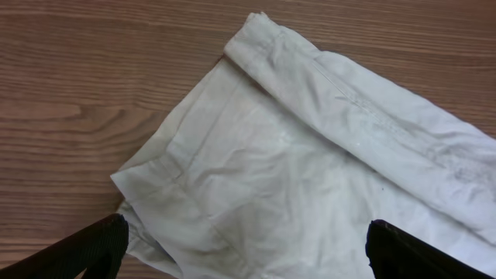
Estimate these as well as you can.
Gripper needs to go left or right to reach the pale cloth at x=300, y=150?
right
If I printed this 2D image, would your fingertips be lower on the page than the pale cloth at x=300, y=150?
yes
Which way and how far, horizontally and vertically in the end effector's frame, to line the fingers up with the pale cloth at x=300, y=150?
2.1in to the right; 2.0in down
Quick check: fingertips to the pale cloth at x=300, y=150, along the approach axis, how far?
around 6.2in
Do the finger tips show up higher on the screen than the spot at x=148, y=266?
yes
